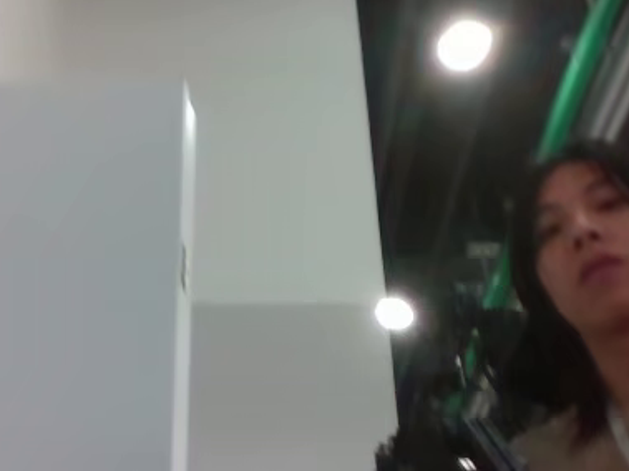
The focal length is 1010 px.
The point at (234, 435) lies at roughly 1632 millimeters from the camera.
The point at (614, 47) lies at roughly 2993 millimeters from the camera.
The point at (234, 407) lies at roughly 1667 millimeters from the camera.
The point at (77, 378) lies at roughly 814 millimeters from the camera.
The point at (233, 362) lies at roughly 1725 millimeters from the camera.
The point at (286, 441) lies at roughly 1629 millimeters from the camera.
